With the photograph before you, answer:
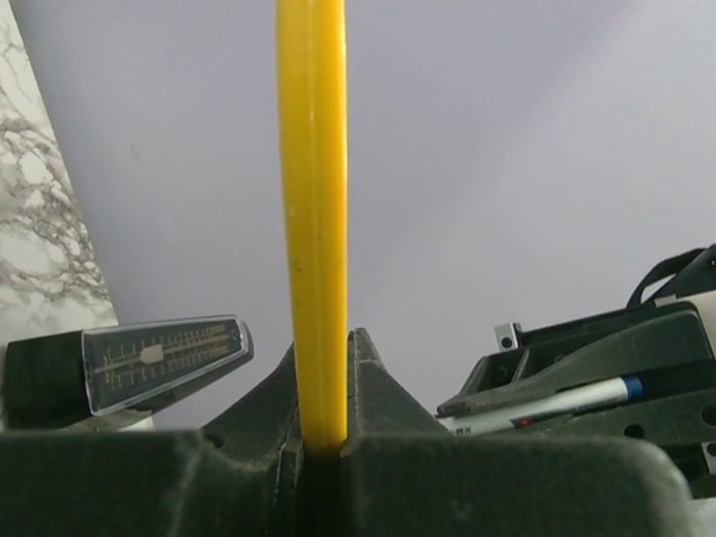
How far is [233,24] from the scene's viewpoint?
0.747 metres

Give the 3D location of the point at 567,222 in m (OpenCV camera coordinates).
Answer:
(0.284, -0.062, 0.738)

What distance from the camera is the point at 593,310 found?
0.741 m

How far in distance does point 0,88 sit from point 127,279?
27.1 cm

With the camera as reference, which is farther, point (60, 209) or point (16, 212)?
point (60, 209)

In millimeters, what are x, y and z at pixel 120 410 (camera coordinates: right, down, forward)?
(-208, 125, 478)

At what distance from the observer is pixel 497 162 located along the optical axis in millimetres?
737

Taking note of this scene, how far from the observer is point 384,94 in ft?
2.421

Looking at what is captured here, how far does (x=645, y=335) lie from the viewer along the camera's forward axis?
0.234 m

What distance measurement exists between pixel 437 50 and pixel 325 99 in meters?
0.735

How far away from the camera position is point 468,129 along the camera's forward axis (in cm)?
73.7

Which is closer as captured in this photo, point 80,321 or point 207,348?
point 207,348

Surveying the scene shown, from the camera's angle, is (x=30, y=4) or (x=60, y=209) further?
(x=30, y=4)

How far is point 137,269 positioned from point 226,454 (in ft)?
2.429

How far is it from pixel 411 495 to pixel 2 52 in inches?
31.06

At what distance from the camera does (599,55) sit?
0.729 metres

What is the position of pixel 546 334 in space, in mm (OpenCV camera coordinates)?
(97, 34, 279)

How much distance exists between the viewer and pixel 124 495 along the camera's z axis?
0.033m

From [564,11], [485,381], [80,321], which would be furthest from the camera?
[564,11]

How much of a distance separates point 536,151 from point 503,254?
14.6 cm

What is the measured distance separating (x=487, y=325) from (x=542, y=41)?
391 millimetres

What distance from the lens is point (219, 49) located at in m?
0.749

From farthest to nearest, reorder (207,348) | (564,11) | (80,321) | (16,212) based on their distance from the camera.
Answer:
(564,11)
(80,321)
(16,212)
(207,348)
